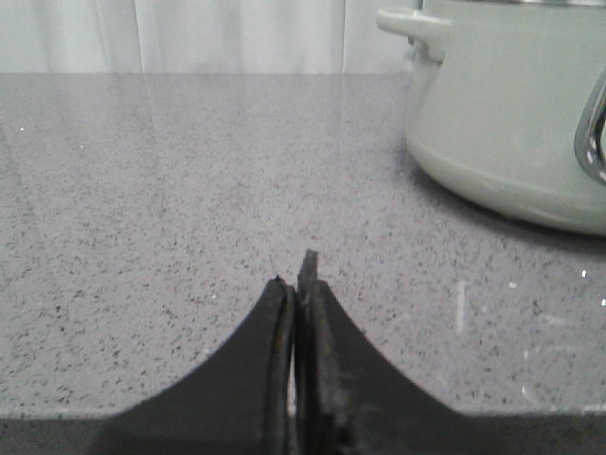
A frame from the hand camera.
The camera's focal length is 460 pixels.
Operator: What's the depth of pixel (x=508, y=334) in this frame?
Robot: I'd say 216 mm.
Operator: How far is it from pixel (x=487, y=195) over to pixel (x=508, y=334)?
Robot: They're about 103 mm apart.
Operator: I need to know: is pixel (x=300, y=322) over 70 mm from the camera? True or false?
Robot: True.
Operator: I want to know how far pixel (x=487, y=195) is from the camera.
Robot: Estimated at 293 mm.
